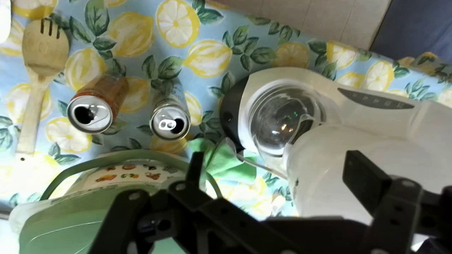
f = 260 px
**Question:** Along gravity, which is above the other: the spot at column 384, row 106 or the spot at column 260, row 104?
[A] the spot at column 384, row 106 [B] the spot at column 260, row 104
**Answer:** [A] the spot at column 384, row 106

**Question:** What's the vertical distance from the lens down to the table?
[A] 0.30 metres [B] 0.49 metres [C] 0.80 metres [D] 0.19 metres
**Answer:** [B] 0.49 metres

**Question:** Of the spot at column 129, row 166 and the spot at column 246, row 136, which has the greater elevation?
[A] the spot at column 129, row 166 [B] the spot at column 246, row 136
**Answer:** [A] the spot at column 129, row 166

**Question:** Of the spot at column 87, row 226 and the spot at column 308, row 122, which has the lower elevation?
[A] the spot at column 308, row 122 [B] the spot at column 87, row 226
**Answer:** [A] the spot at column 308, row 122

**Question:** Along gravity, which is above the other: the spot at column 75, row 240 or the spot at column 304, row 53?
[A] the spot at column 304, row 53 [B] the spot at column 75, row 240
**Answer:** [B] the spot at column 75, row 240

